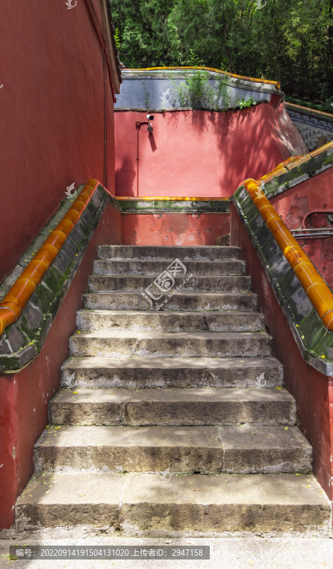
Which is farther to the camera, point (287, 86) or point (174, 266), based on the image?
point (287, 86)

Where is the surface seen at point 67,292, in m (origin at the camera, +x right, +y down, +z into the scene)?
(-0.83, 0.07, 2.87)

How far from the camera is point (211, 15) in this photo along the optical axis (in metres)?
11.6

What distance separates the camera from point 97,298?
133 inches

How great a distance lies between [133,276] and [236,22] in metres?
12.8

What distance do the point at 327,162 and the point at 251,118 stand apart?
184 inches

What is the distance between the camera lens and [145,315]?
3166 millimetres

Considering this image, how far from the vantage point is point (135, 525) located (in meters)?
2.02

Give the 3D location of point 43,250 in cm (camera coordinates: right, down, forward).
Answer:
(-97, -27, 272)

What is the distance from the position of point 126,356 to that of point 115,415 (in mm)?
553

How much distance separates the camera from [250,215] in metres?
3.84

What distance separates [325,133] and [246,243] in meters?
8.80

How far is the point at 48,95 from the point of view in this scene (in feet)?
10.5

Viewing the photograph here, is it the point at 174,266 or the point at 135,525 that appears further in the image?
the point at 174,266

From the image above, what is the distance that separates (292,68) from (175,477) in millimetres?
15555

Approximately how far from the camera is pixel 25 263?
2672mm

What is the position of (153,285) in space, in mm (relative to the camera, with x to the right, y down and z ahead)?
(-131, 10, 3566)

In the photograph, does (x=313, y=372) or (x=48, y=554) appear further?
(x=313, y=372)

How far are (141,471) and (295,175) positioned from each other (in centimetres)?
419

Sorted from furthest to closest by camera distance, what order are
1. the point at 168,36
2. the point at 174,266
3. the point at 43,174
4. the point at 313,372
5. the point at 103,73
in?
1. the point at 168,36
2. the point at 103,73
3. the point at 174,266
4. the point at 43,174
5. the point at 313,372

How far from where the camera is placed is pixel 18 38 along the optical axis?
2582mm

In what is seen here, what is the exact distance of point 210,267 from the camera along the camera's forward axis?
3.89 metres

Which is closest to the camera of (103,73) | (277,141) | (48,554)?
(48,554)
